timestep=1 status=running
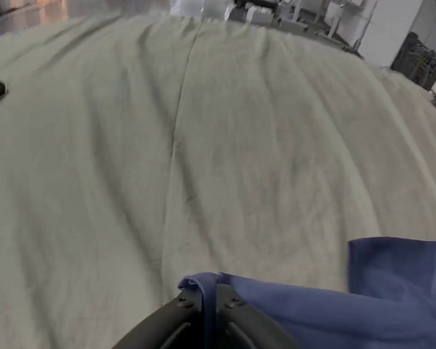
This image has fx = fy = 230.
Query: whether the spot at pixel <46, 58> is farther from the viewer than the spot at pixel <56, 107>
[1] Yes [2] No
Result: 1
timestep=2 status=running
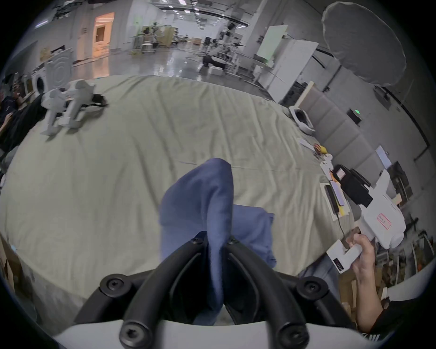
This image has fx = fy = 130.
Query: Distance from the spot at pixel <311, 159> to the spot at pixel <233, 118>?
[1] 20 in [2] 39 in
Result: 1
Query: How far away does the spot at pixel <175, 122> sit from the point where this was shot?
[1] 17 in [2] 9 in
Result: 1
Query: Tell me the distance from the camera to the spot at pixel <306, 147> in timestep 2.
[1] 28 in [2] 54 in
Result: 1
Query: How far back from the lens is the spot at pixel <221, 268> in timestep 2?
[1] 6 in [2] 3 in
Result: 2
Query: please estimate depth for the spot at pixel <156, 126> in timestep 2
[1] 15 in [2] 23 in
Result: 1
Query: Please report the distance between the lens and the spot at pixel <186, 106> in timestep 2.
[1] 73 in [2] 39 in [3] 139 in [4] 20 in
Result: 4
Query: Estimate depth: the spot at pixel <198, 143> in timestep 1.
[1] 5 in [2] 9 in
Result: 2
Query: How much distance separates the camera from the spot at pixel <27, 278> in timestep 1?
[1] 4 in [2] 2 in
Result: 1
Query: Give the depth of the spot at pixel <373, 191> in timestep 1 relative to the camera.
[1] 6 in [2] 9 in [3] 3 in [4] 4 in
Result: 2
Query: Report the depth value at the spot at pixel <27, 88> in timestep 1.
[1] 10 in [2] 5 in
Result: 1
